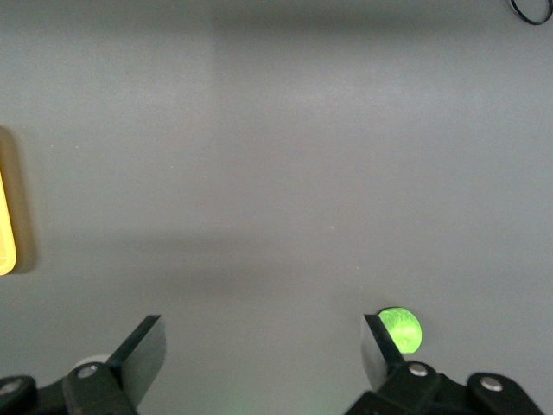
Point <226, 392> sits 646 mm from the camera.
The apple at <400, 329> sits 544 mm from the camera.
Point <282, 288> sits 601 mm from the camera.
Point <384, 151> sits 550 mm from the camera.
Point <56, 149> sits 561 mm from the camera.
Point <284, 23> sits 516 mm from the camera.
